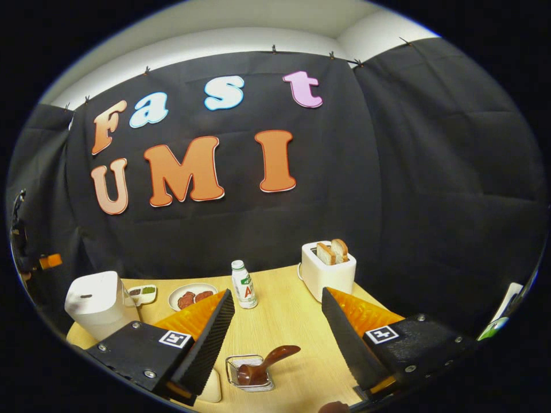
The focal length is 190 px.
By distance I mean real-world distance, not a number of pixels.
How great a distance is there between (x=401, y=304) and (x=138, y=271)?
4.777 ft

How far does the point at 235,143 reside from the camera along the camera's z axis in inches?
29.24

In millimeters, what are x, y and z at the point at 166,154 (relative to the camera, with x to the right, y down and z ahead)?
(-486, -266, 690)

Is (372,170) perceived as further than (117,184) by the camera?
Yes

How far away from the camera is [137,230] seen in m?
0.72

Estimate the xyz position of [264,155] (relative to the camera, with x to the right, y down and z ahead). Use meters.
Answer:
(-0.048, -0.251, 0.774)

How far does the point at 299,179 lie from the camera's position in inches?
32.13

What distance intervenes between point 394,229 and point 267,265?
677 mm

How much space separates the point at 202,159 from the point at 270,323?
739 mm

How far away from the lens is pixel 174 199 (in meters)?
0.73

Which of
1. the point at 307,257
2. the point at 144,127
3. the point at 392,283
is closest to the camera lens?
the point at 307,257

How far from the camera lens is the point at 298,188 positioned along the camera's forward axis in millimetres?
821

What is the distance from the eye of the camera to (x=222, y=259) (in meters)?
0.81

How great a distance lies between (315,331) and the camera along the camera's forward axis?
362 millimetres

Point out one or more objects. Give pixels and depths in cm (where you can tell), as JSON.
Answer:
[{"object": "small wire-mesh chopstick holder", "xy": [249, 374]}, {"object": "green cap", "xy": [237, 265], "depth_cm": 49.3}]

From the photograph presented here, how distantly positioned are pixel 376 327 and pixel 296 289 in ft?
1.91

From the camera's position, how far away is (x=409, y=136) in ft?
2.10

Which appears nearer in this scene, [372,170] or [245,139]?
[245,139]
